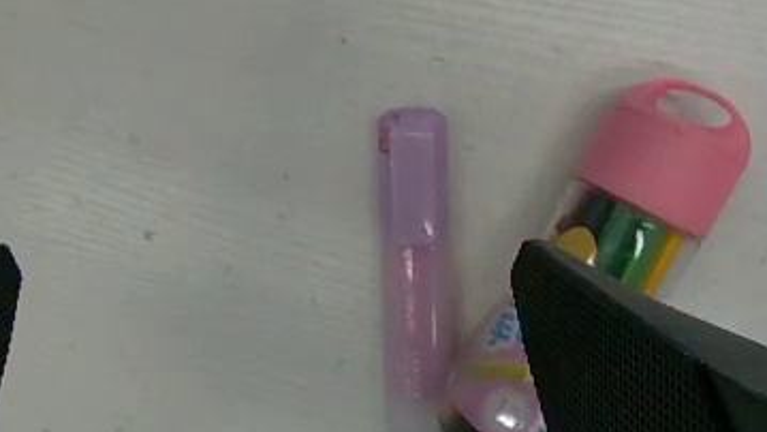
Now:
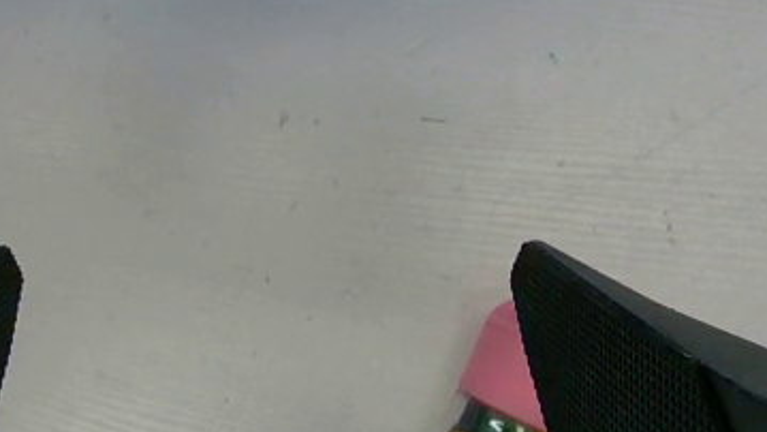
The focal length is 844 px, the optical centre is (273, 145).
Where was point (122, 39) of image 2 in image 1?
out of view
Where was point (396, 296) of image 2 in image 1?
[497, 68]
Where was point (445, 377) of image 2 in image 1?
[551, 161]
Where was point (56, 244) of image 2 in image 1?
out of view
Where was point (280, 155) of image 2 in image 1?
out of view
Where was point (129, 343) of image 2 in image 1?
[170, 105]
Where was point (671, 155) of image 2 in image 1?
out of view
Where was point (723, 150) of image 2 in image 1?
out of view
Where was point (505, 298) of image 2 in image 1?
[624, 78]
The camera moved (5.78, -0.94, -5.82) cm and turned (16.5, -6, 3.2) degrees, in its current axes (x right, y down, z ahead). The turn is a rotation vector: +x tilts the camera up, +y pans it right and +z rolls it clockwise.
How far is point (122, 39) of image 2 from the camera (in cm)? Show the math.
Match in image 1: out of view, so can't triangulate
Depth by eye: about 38.8 cm
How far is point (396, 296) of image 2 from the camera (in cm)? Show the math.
Match in image 1: (497, 68)
Lens distortion: small
Corrected for the turn = (497, 68) rotated by (-16.5, 6, -3.2) degrees = (601, 299)
Parallax in x = 601 - 396 = 205 px
Pixels from centre = 601 - 273 = 328 px
Depth = (focal length * move right - pixels from centre * move ahead) / parallax = (844 * 5.78 - 328 * (-5.82)) / 205 = (4878.32 - (-1908.96)) / 205 = 6787.28 / 205 = 33.1 cm
